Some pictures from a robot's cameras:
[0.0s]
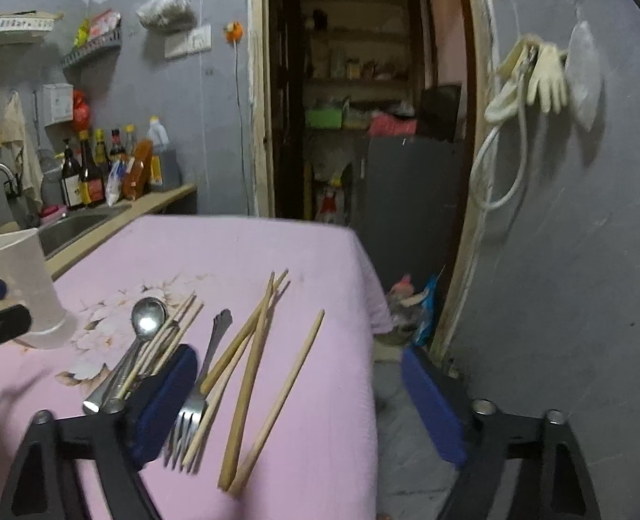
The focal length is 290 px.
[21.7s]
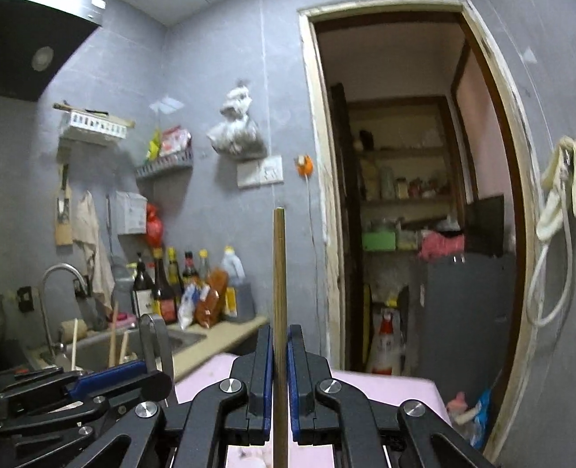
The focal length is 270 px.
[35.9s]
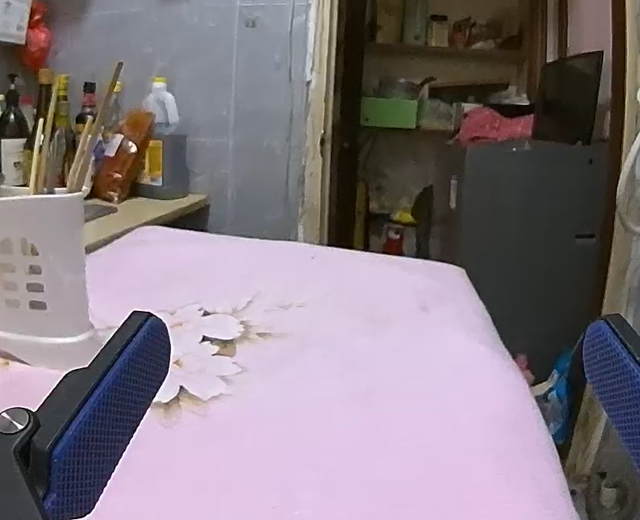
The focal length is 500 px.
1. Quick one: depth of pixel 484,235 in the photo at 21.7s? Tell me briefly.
1.140 m from the camera.
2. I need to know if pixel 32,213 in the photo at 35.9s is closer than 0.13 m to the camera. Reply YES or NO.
NO
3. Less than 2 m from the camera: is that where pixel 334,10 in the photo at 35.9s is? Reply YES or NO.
YES
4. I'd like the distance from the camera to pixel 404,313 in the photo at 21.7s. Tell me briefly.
Depth: 1.598 m.
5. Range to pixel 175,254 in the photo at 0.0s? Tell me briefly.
Depth: 0.398 m.
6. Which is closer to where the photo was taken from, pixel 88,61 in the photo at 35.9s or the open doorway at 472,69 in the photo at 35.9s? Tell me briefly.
Pixel 88,61 in the photo at 35.9s is closer to the camera.
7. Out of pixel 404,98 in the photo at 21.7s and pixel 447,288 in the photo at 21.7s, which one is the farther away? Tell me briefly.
Pixel 404,98 in the photo at 21.7s is farther.
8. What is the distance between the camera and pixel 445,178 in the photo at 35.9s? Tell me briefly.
1.579 m.
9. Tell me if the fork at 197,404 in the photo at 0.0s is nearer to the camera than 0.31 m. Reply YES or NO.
YES
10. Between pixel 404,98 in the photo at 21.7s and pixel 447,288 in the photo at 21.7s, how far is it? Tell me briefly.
1.557 m
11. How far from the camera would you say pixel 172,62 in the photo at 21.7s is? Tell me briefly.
1.092 m from the camera.
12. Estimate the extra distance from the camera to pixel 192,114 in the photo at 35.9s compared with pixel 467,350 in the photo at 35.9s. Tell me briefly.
Approximately 0.636 m.
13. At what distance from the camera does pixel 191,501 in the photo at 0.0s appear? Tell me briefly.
It's roughly 0.113 m from the lens.
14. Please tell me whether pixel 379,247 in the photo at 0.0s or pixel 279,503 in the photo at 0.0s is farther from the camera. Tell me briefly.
Pixel 379,247 in the photo at 0.0s, it's more distant.
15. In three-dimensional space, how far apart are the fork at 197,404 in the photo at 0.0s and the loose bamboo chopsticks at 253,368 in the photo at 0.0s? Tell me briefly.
Approximately 0.055 m.
